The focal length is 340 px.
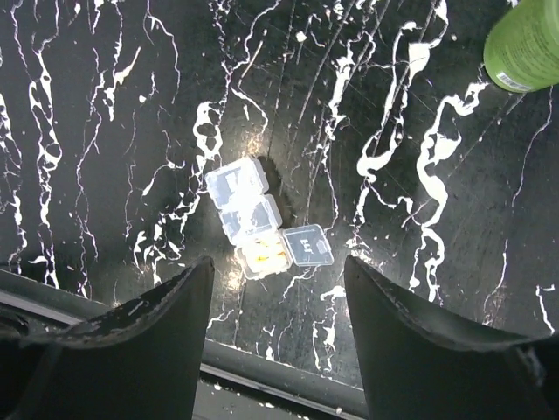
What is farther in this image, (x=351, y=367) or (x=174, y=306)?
(x=351, y=367)

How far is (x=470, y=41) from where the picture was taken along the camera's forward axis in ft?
0.696

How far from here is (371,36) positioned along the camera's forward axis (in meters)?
0.226

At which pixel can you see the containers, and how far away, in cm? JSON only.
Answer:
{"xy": [249, 214], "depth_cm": 24.7}

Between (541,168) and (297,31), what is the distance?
184 millimetres

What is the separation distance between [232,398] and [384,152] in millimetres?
251

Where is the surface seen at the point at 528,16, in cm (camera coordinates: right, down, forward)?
(11.1, -8.9, 15.3)

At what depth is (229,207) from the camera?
0.819ft

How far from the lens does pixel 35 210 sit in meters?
0.326

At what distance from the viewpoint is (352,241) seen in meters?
0.255

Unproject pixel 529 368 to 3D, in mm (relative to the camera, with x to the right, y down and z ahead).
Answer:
(30, 19, 41)

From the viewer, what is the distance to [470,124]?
221 mm

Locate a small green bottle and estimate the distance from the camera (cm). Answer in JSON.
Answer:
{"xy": [527, 49], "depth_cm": 16.0}

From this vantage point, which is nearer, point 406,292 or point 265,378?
point 406,292

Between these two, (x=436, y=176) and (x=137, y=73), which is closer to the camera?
(x=436, y=176)

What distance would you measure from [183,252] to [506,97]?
0.262 metres

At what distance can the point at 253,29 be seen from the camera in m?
0.243

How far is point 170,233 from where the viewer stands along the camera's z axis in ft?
0.961

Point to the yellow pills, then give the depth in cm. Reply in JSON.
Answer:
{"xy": [266, 255], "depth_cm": 25.5}

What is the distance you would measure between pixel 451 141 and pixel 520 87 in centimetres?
4.7
